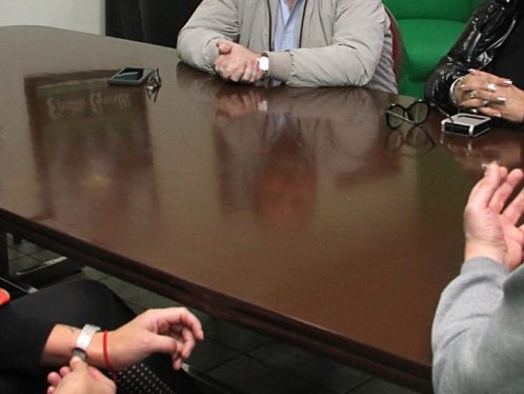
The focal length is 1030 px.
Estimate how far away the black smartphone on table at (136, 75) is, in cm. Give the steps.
Endpoints: (111, 76), (157, 78)
Actual size ≈ 12.2 cm
Size in pixels = √((157 - 111)² + (78 - 76)²) = 46 px
Depth = focal length × actual size / size in pixels = 1030 × 12.2 / 46 = 273.2 cm
